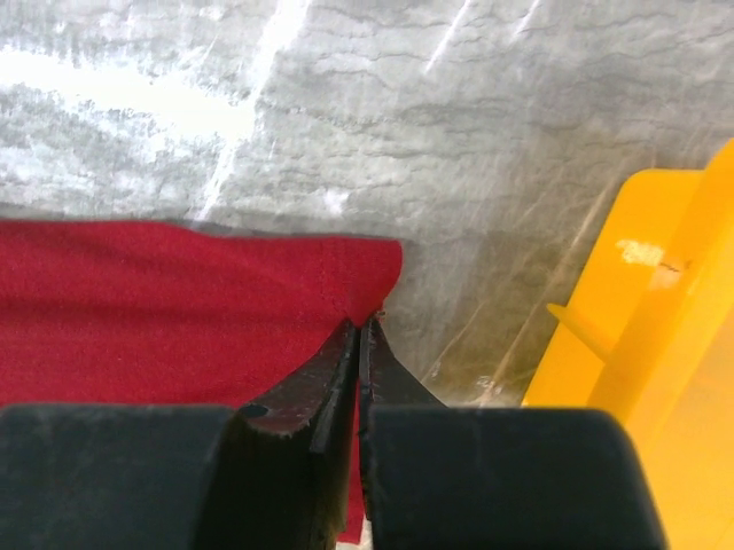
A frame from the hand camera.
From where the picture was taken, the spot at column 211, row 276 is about 15 cm away.
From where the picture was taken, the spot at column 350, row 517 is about 7 cm away.
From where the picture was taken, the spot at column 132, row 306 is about 15 cm away.
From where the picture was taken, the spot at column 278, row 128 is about 14 cm away.
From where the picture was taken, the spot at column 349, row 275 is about 15 cm away.
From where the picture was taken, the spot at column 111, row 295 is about 15 cm away.
